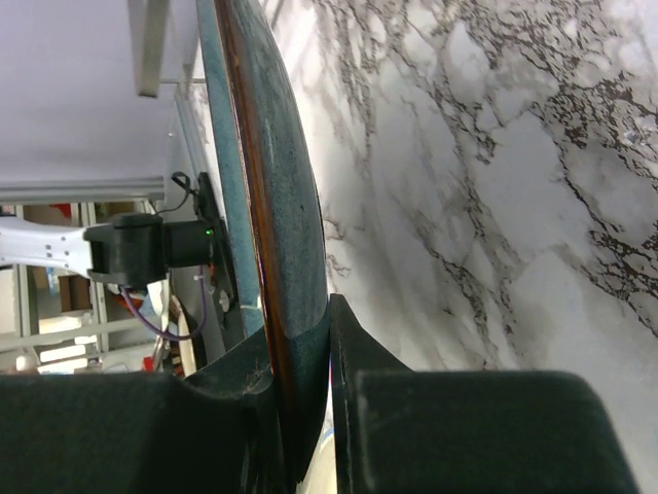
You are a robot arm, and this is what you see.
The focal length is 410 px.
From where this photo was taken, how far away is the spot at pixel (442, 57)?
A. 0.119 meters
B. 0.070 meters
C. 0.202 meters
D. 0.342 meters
C
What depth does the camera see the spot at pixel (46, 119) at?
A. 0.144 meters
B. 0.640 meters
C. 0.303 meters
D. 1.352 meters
B
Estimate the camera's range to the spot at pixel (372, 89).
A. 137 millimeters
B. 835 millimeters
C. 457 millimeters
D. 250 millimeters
D
